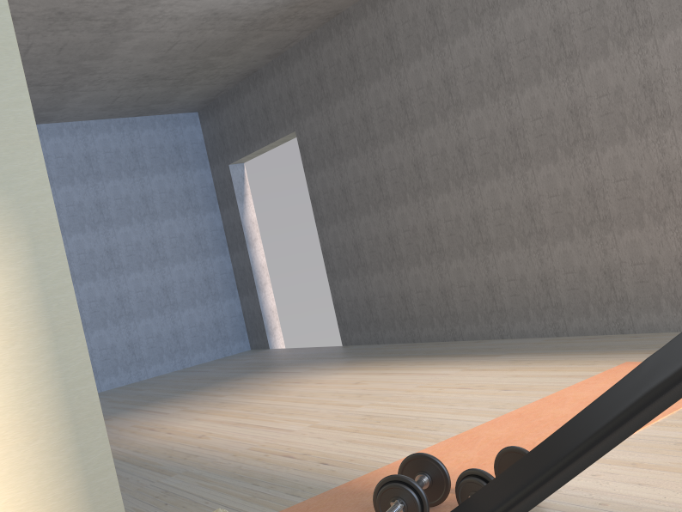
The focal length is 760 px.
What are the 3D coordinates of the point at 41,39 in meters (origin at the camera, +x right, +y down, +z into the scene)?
(-2.11, -1.52, 5.42)

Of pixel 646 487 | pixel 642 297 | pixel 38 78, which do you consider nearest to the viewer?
pixel 646 487

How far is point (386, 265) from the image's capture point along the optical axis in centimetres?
637

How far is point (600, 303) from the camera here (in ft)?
15.4

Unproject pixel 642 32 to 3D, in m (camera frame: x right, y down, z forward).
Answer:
(1.64, -1.22, 4.17)

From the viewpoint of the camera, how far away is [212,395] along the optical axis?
5.79m

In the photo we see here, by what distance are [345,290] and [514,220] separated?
2178mm

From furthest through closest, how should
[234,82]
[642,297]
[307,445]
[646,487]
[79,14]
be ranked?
[234,82] → [79,14] → [642,297] → [307,445] → [646,487]

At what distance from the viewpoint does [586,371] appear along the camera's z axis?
3818 mm

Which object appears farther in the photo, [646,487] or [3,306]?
[3,306]

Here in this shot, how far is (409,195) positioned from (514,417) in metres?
3.01

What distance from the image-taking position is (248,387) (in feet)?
19.1

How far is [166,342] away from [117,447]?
365 centimetres

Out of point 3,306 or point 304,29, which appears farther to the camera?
point 304,29

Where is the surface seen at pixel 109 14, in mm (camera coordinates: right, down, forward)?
(-1567, -1636, 5217)

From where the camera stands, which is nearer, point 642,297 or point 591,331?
point 642,297

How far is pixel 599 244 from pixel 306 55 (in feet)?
10.9

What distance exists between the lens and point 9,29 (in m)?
2.54

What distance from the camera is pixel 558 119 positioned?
472cm

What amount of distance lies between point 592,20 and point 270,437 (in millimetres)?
2962

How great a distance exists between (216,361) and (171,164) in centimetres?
222

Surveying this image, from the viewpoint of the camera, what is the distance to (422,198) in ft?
19.3

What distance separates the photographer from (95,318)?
25.5 ft
